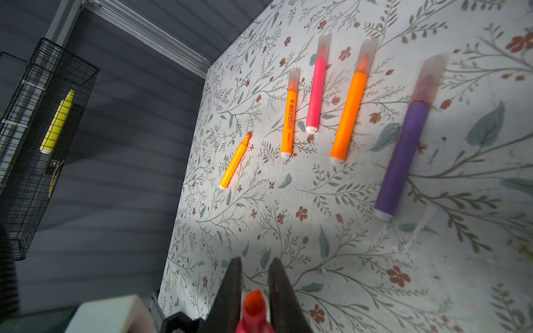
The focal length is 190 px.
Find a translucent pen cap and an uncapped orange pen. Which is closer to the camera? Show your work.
Translucent pen cap: pixel (432, 75), depth ≈ 15.8 cm
Uncapped orange pen: pixel (234, 164), depth ≈ 36.6 cm
Comparison: 15.8 < 36.6
Answer: translucent pen cap
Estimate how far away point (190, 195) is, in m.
0.52
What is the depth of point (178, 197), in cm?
62.4
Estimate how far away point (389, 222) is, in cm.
16.4
